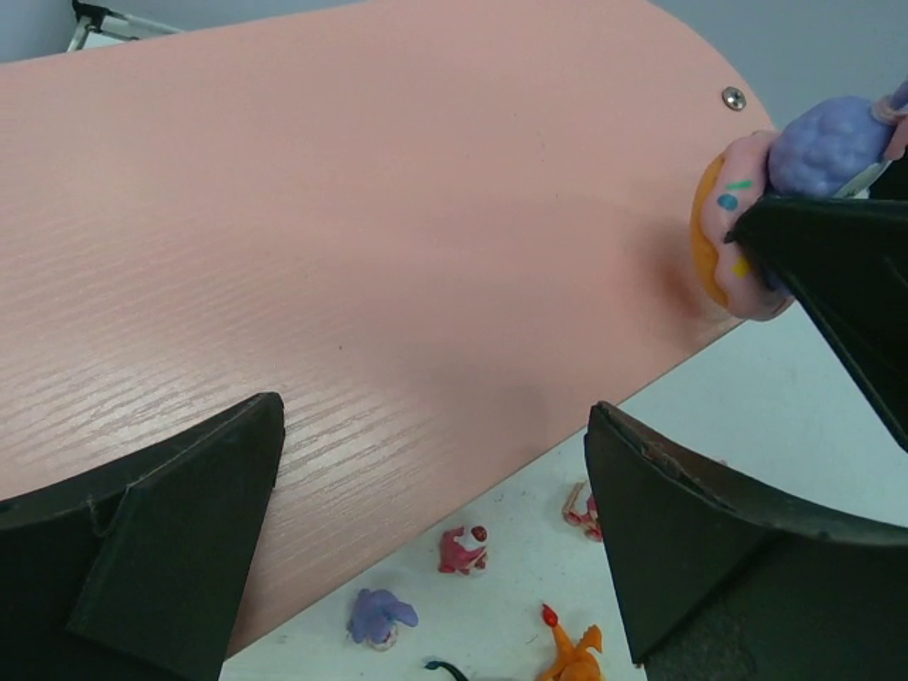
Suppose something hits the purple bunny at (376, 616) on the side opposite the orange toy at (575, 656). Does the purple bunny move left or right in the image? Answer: right
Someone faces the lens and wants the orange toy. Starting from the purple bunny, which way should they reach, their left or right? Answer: left
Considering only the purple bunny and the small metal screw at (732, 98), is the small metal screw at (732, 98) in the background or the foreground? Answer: the foreground
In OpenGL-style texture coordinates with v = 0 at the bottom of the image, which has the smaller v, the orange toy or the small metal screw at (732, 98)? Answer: the orange toy
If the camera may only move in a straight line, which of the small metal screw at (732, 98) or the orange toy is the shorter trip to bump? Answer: the small metal screw
